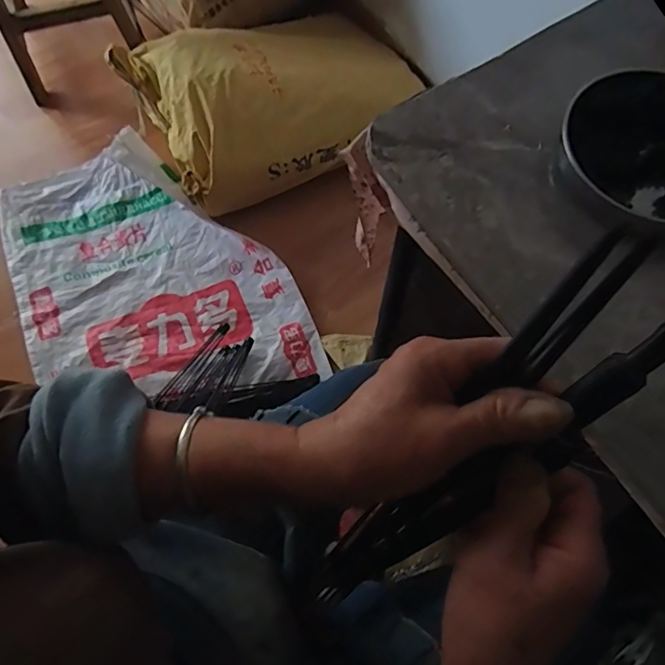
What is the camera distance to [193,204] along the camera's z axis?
1.241 metres

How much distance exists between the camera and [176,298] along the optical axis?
1.259m

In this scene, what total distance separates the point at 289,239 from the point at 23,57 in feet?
2.871

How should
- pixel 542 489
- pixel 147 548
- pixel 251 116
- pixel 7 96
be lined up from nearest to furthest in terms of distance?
pixel 542 489 → pixel 147 548 → pixel 251 116 → pixel 7 96

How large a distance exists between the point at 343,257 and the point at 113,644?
3.808ft

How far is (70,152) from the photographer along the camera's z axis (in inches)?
58.01

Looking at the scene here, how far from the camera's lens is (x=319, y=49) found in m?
1.356

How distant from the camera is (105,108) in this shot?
1.513 metres

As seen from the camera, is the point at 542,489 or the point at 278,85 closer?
the point at 542,489

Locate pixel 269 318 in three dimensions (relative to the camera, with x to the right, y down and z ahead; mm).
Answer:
(-153, -30, 1219)

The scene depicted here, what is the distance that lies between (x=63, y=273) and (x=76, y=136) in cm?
46.5

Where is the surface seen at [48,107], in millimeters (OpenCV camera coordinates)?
(-837, -653, 1571)

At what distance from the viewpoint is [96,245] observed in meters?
1.328

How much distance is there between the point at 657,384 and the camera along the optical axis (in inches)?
13.13

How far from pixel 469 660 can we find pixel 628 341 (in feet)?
0.818

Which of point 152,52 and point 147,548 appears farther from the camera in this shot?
point 152,52

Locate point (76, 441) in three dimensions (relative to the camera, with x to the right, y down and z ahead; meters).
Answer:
(-0.122, 0.053, 0.234)

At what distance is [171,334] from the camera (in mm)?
1208

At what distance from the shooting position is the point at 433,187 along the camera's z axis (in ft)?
1.309

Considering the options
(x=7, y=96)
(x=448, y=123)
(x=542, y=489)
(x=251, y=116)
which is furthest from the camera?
(x=7, y=96)

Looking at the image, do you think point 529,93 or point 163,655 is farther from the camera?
point 529,93

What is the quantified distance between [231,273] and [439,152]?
0.935 metres

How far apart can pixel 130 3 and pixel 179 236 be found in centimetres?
87.3
